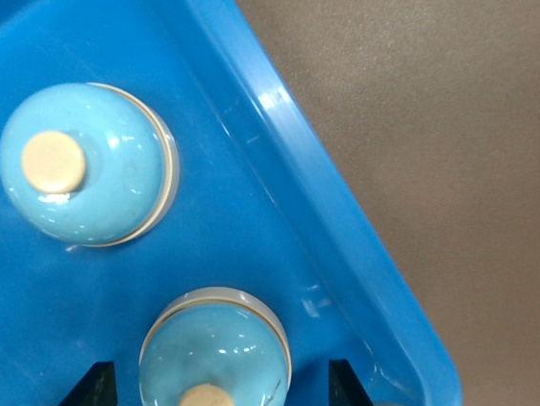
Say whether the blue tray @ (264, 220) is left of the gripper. no
